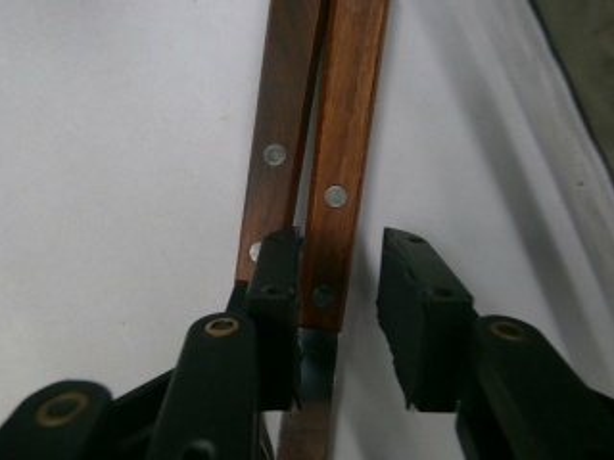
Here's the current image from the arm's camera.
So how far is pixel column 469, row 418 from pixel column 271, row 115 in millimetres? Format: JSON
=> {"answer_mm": 82}
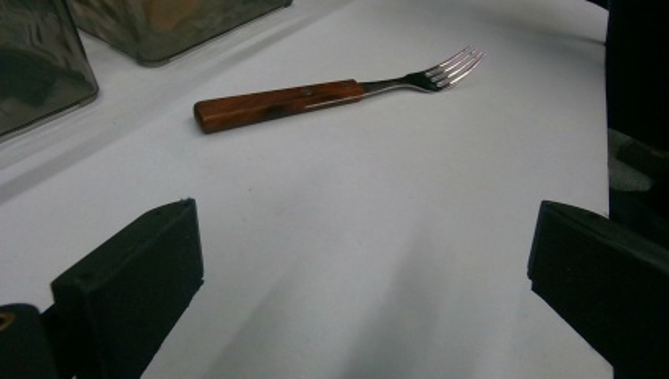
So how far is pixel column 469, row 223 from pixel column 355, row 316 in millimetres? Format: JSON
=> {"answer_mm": 78}
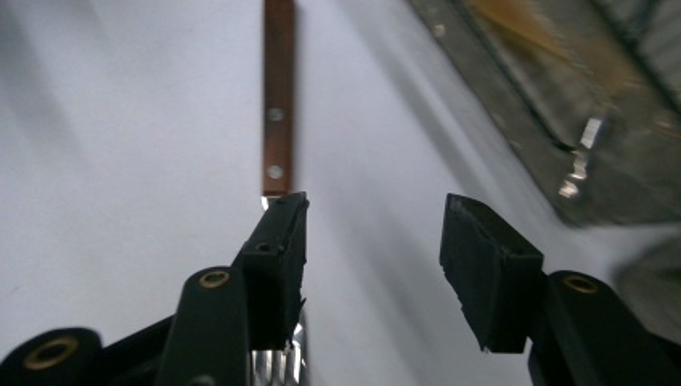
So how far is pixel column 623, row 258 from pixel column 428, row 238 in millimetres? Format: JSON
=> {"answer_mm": 85}
